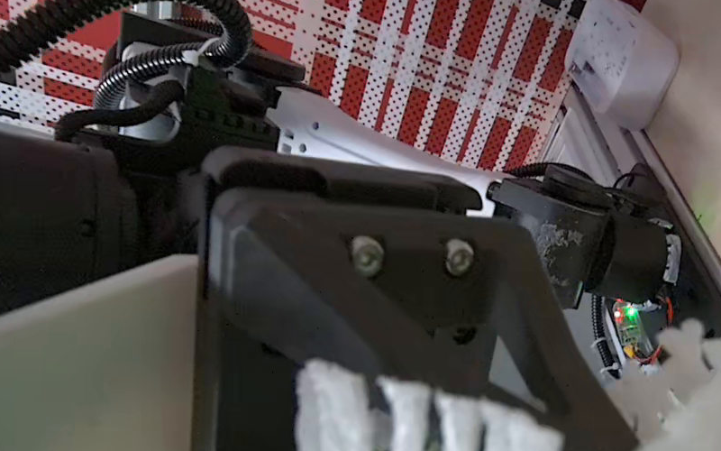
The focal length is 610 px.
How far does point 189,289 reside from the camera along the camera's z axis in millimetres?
135

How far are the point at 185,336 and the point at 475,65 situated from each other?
61.4 centimetres

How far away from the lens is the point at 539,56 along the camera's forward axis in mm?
684

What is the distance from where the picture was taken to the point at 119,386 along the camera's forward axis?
0.13 metres

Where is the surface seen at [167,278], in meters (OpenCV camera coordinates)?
(-0.035, 0.011, 0.133)

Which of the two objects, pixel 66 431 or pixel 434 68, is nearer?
pixel 66 431

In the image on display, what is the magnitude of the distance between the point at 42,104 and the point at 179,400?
0.68 m

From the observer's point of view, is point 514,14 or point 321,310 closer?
point 321,310

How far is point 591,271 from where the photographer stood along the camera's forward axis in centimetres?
41.7

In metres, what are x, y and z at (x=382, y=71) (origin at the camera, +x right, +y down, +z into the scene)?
(0.033, -0.152, 0.708)

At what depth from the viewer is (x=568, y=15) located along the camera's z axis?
0.66 m

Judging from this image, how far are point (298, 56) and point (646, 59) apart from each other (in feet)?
1.18

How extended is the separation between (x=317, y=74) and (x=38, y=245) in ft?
1.81

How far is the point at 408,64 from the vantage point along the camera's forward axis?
2.298ft

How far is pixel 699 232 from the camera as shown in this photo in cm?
41.0

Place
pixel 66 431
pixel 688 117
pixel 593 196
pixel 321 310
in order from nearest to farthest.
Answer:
pixel 321 310
pixel 66 431
pixel 593 196
pixel 688 117

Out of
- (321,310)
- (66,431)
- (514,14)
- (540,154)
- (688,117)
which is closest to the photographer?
(321,310)

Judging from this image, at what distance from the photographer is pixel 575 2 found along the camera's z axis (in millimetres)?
652

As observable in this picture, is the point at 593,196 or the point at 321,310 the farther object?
the point at 593,196

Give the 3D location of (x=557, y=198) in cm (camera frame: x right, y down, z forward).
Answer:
(12.7, -1.8, 38.2)

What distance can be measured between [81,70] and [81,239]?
58.7cm

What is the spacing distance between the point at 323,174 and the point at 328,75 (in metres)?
0.58

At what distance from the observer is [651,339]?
0.42 metres
